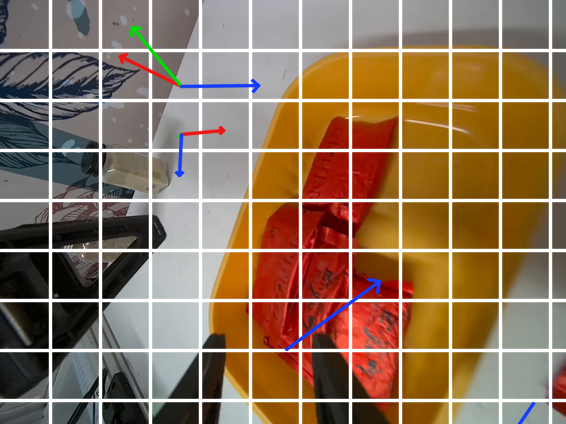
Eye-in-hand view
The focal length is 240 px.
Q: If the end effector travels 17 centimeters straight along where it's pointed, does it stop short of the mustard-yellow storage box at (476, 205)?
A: no
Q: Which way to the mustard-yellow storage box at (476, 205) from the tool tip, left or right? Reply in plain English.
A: Compared with the jaws, the mustard-yellow storage box at (476, 205) is off to the right.
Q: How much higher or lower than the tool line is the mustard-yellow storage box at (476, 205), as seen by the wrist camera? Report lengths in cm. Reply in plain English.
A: Viewed through the wrist-mounted camera, the mustard-yellow storage box at (476, 205) is displaced vertically from the gripper's boresight by 1.6 centimeters up.
